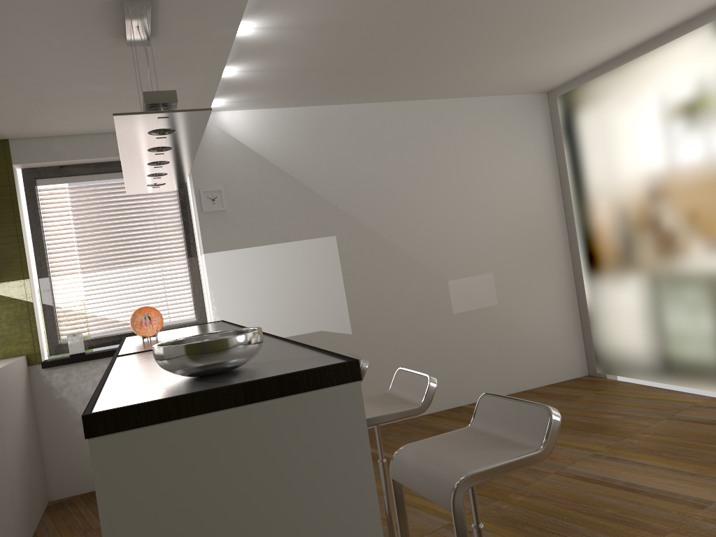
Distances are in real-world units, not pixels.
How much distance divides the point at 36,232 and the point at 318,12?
2.85 meters

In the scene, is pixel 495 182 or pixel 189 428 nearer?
pixel 189 428

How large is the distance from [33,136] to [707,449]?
498cm

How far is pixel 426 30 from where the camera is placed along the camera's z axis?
3838 mm

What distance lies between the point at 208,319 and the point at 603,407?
3.26m

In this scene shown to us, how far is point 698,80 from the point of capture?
4.39m

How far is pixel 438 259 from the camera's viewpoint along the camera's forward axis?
552 cm

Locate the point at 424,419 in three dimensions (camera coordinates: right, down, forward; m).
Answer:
(0.57, 1.28, 5.27)

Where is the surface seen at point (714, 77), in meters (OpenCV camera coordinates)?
(2.45, -1.32, 4.27)

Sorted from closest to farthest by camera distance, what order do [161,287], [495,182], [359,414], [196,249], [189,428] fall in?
[189,428], [359,414], [161,287], [196,249], [495,182]

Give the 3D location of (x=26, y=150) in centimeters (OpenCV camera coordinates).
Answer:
(-245, -87, 458)

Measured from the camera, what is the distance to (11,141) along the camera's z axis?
456 cm

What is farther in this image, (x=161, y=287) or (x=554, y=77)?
(x=554, y=77)

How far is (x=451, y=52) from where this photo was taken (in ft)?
14.3

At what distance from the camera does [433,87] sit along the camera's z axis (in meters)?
5.16

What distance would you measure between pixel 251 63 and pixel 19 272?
231cm

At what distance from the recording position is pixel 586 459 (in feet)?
12.4

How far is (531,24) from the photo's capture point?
13.2 ft

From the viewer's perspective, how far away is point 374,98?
17.2 feet

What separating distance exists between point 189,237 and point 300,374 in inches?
149

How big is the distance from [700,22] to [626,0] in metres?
0.89

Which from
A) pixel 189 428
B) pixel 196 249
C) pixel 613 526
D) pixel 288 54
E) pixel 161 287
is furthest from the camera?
pixel 196 249

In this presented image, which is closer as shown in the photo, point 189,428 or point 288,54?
point 189,428
